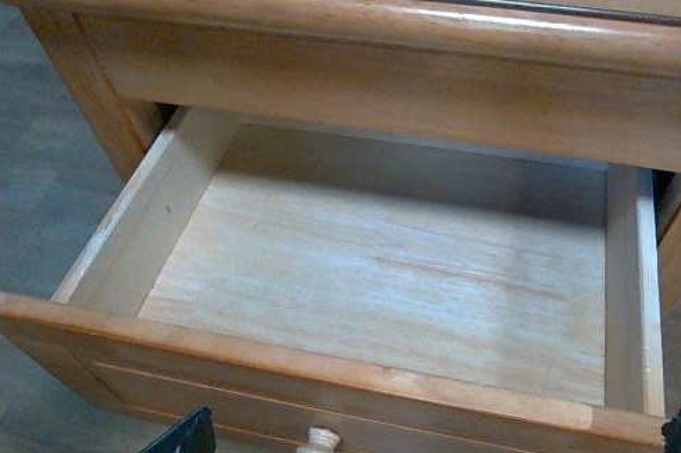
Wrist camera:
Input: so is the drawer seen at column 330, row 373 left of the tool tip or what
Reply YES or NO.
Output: YES
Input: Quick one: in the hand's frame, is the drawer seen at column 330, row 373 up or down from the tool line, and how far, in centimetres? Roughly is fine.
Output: 9 cm down
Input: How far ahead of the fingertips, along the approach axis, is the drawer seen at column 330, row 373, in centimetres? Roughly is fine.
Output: around 13 cm
